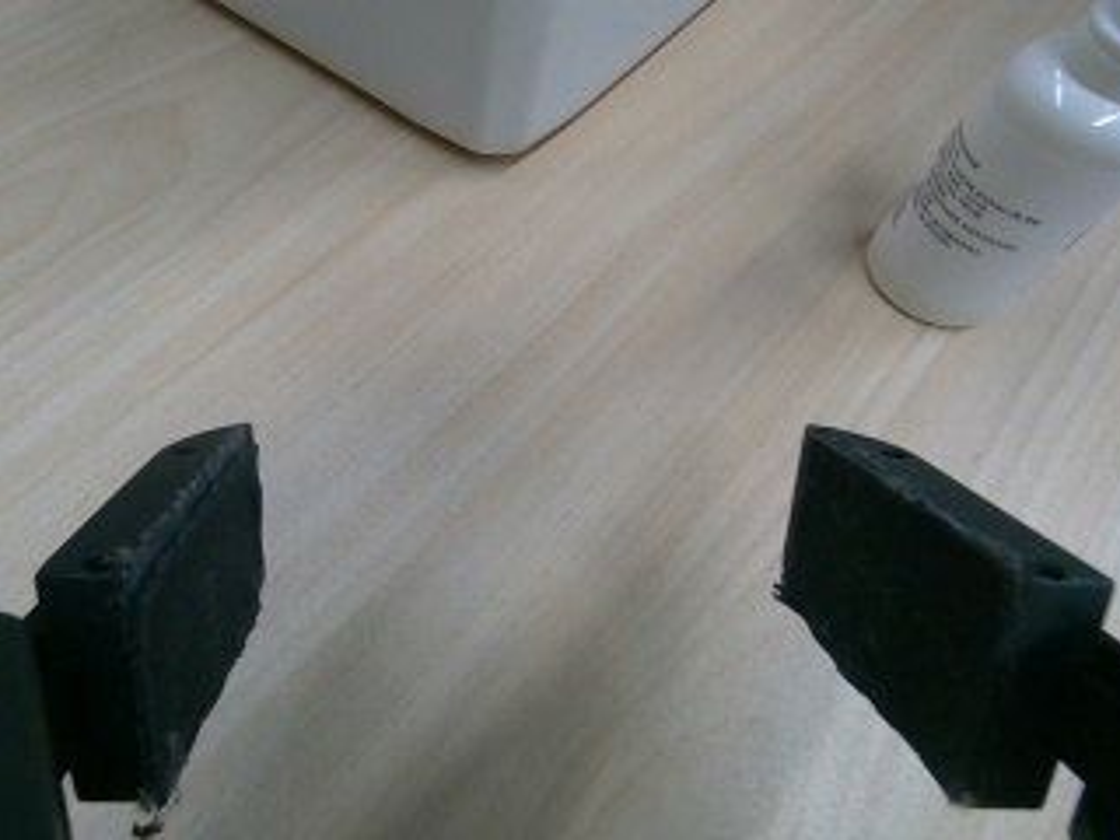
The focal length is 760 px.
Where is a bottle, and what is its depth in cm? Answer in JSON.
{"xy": [1023, 173], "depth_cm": 13.4}
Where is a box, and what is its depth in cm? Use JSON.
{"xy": [470, 54], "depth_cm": 15.3}
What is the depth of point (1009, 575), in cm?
6.5
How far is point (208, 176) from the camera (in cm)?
17.6
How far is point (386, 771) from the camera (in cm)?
12.0
